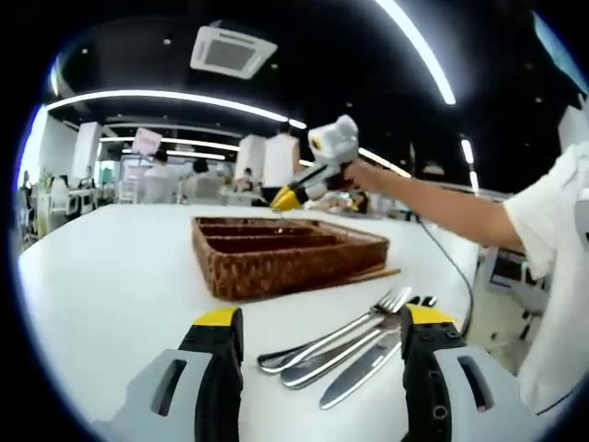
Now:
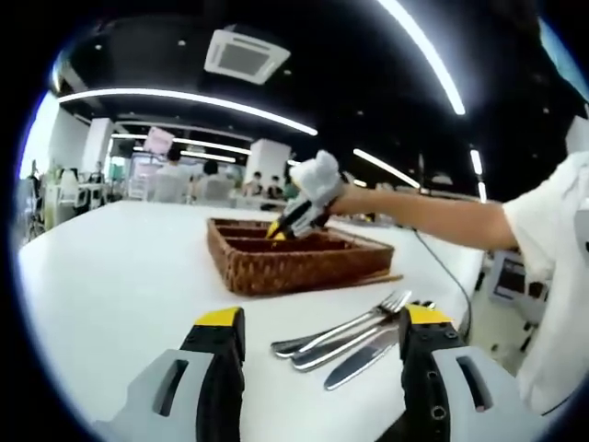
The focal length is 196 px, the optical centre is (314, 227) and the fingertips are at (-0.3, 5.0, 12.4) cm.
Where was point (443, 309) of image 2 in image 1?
[443, 307]
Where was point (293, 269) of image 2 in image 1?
[281, 268]
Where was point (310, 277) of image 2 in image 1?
[300, 276]
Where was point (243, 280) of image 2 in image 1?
[227, 283]
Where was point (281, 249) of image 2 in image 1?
[267, 247]
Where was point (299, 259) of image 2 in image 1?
[287, 257]
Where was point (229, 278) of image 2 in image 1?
[211, 282]
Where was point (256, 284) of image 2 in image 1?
[241, 287]
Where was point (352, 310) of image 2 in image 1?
[349, 312]
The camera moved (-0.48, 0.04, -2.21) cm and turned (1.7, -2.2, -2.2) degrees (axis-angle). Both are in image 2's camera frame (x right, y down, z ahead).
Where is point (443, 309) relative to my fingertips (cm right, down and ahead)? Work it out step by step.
Same point in image 1: (443, 307)
Lens distortion: too large to triangulate
Depth: about 22.8 cm
Right of the camera: about 19.5 cm
Down from the camera: about 12.5 cm
From the fingertips = (right, down, depth) - fingertips = (19.5, 12.5, 22.8) - (-0.3, 5.0, 12.4) = (19.8, 7.5, 10.4) cm
Between the fingers? no
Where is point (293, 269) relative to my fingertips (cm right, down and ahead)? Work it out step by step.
Same point in image 1: (281, 268)
Lens distortion: small
Corrected for the turn = (281, 268) rotated by (-1.7, 2.2, 2.2) degrees = (287, 273)
Shift in x = 287 - 293 = -6 px, too small to triangulate
Depth: about 24.3 cm
Right of the camera = (x - centre x) * depth / focal length = (293 - 314) * 24.3 / 196 = -2.6 cm
Down from the camera = (y - centre y) * depth / focal length = (269 - 227) * 24.3 / 196 = 5.2 cm
From the fingertips = (right, down, depth) - fingertips = (-2.6, 5.2, 24.3) - (-0.3, 5.0, 12.4) = (-2.3, 0.2, 11.9) cm
Between the fingers? no
